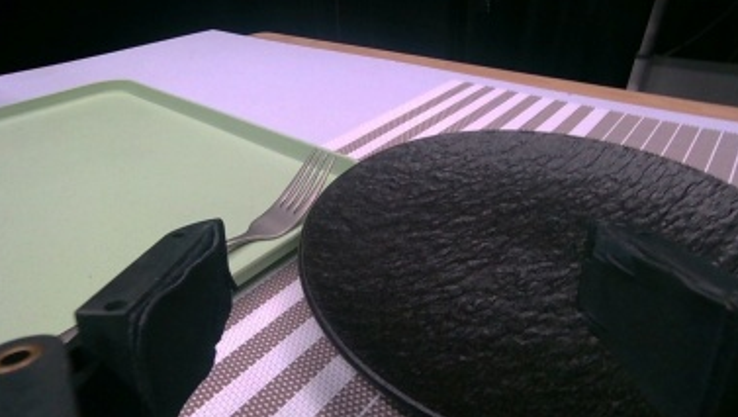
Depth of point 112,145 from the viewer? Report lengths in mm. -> 334
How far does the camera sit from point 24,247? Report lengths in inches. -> 8.9
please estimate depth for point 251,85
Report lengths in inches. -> 18.2
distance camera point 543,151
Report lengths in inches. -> 10.0
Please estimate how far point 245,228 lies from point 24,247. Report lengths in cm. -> 12.0
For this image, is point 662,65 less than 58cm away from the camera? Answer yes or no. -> no
